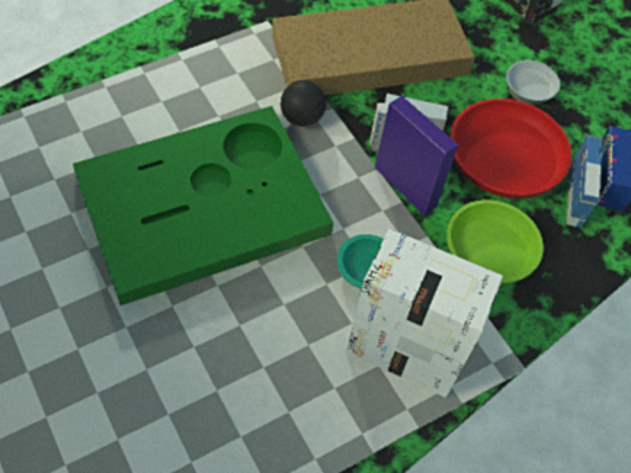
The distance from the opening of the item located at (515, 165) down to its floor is 0.6 inches.
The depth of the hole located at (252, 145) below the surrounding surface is 0.5 inches.
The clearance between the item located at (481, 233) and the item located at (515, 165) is 0.6 inches.
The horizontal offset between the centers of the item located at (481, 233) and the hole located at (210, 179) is 9.7 inches.
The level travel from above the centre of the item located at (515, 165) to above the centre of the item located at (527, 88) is 3.6 inches.
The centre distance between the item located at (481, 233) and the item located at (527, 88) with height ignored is 7.9 inches.
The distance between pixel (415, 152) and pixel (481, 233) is 3.8 inches.
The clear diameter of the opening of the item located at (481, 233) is 2.9 inches.
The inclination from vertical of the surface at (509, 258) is 90 deg.
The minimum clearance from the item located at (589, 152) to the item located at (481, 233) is 1.6 inches.
